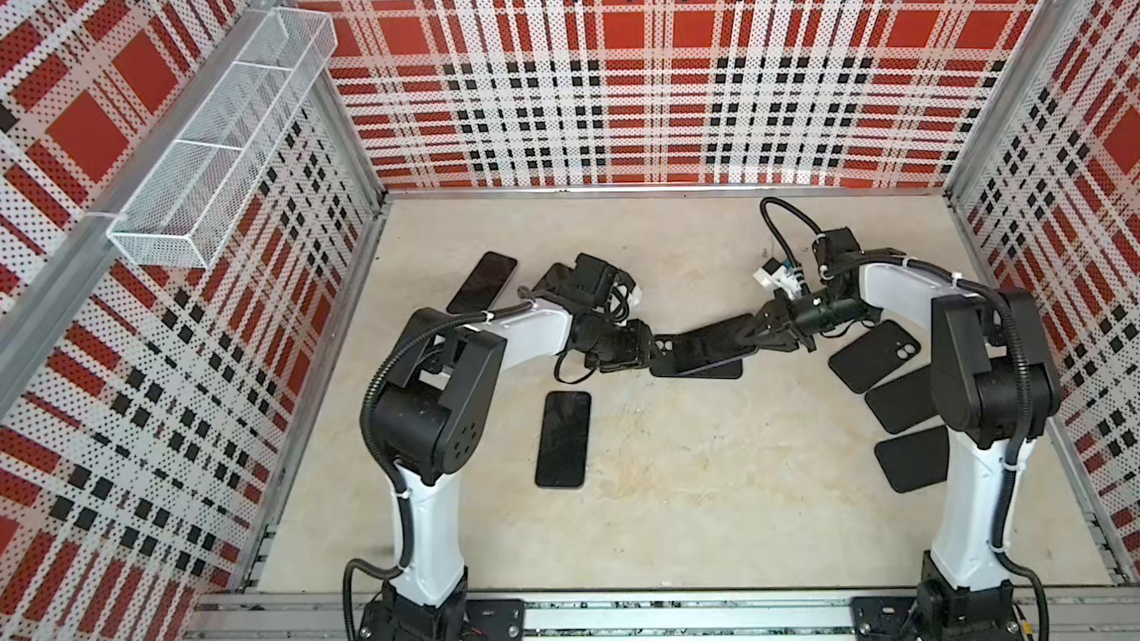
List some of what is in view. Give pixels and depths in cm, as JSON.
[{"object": "black smartphone", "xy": [561, 462], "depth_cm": 88.3}, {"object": "white wire mesh shelf", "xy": [181, 214], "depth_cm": 69.2}, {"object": "black smartphone", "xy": [492, 271], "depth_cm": 111.7}]
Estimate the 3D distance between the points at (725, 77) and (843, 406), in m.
0.590
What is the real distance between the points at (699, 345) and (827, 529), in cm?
37.3
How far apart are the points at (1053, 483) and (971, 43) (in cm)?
69.8
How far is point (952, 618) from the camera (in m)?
0.651
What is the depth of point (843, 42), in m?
1.034
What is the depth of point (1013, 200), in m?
1.099
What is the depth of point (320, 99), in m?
1.054
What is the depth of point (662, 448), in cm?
89.8
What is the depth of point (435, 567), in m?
0.620
